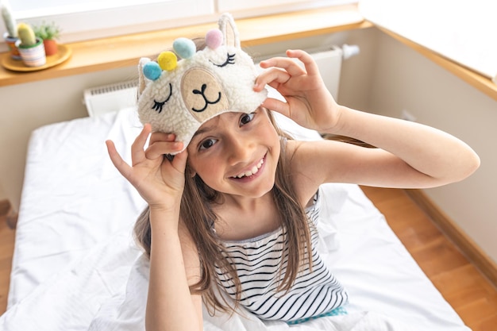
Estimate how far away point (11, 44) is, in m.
1.565
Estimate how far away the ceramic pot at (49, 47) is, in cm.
160.6
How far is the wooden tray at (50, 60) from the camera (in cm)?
158.4
